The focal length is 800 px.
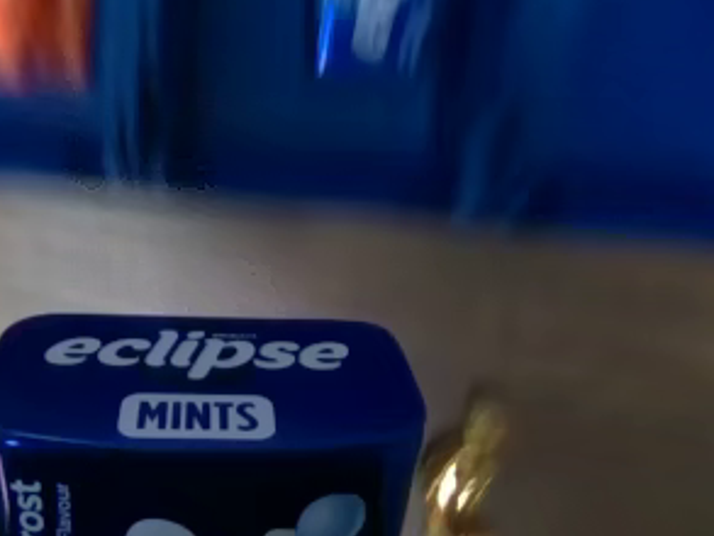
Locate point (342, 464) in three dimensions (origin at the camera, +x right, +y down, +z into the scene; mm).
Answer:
(-1, 16, 63)

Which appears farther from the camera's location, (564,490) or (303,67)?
(564,490)

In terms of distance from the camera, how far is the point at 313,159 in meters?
0.27

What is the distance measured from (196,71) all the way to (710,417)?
21.6 centimetres

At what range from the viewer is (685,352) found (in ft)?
0.99

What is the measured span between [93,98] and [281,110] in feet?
0.20

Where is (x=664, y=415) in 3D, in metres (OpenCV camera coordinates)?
(0.106, 0.053, 0.302)

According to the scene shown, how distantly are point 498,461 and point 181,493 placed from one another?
24.7 cm

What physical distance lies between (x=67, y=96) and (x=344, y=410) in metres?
0.21

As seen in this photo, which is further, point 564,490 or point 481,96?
point 564,490

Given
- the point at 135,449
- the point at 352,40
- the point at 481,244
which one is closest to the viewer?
the point at 135,449

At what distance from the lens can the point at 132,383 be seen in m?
0.07

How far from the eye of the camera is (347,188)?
0.865 feet

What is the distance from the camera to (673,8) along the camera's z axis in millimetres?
289

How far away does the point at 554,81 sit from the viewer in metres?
0.28

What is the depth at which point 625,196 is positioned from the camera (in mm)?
281

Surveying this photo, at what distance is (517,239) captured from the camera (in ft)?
0.96

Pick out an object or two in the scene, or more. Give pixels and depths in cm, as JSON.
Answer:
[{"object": "mint tin", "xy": [196, 449], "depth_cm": 6.0}]
